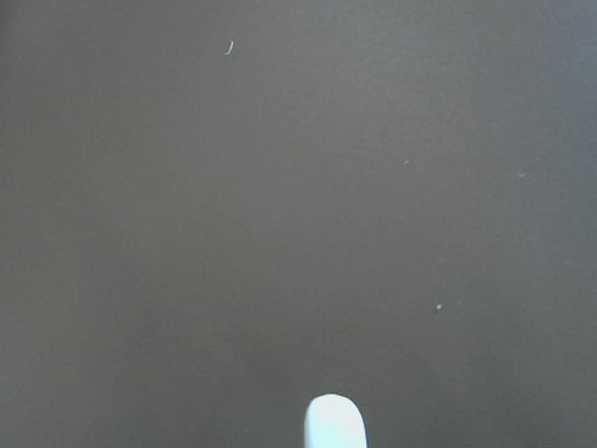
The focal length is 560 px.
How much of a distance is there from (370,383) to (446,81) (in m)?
0.163

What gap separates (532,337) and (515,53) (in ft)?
0.482

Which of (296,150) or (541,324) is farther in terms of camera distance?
(296,150)

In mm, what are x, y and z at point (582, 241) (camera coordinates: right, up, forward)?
(128, -8, 256)

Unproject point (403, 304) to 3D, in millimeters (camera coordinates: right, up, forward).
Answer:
(50, -39, 272)

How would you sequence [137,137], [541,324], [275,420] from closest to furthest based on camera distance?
1. [541,324]
2. [275,420]
3. [137,137]

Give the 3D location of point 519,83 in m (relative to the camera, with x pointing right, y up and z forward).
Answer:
(0.113, 0.072, 0.290)

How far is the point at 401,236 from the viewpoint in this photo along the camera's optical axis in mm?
284

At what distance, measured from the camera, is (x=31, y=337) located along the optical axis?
0.339 m

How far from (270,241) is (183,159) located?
83 millimetres

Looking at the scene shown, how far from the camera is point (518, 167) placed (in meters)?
0.276

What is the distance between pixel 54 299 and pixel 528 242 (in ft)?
0.884

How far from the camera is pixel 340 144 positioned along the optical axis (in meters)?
0.312

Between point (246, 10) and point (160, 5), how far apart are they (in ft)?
0.232

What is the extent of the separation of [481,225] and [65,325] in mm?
241

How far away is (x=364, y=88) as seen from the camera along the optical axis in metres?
0.319

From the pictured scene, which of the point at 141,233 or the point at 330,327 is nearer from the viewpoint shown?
the point at 330,327

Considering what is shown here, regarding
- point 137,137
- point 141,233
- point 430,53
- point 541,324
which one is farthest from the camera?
point 137,137

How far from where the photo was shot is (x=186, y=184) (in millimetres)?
338

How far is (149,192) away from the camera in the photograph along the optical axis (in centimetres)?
34.5

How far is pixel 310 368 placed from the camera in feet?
0.910

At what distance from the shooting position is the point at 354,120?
31.4 centimetres

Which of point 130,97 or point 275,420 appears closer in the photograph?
point 275,420
